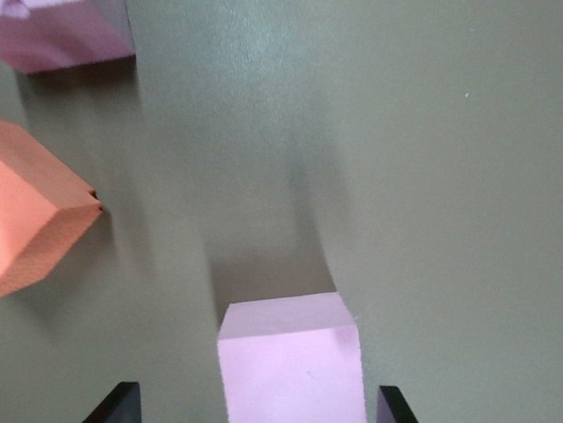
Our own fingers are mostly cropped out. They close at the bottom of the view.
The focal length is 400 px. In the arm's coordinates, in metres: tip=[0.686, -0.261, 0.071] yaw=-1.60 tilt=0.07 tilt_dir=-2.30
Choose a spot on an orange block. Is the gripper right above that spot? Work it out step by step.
Orange block: at (6, 218)
Where the gripper would land: (259, 388)
Offset right in the image ≈ -0.100 m
Offset up in the image ≈ 0.078 m
Image right, in the arm's axes = (cos(yaw), sin(yaw)) = (cos(-1.60), sin(-1.60)) = (-0.029, -1.000)
Image up, in the arm's axes = (-sin(yaw), cos(yaw)) = (1.000, -0.029)
Move = offset right · image right + offset up · image up = -0.100 · (-0.029, -1.000) + 0.078 · (1.000, -0.029) = (0.081, 0.098) m
Goal = tip + move = (0.686, -0.261) + (0.081, 0.098) = (0.767, -0.163) m
Length of the move = √(0.081² + 0.098²) = 0.127 m
Lined up (within 0.02 m)? 0.127 ≥ 0.02, so no
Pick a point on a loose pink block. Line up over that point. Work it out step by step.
Loose pink block: at (292, 374)
Where the gripper would land: (259, 388)
Offset right in the image ≈ 0.015 m
Offset up in the image ≈ 0.006 m
Image right, in the arm's axes = (cos(yaw), sin(yaw)) = (cos(-1.60), sin(-1.60)) = (-0.029, -1.000)
Image up, in the arm's axes = (-sin(yaw), cos(yaw)) = (1.000, -0.029)
Move = offset right · image right + offset up · image up = 0.015 · (-0.029, -1.000) + 0.006 · (1.000, -0.029) = (0.006, -0.015) m
Goal = tip + move = (0.686, -0.261) + (0.006, -0.015) = (0.692, -0.276) m
Length of the move = √(0.006² + (-0.015)²) = 0.016 m
Lined up already (within 0.02 m)? 0.016 < 0.02, so yes
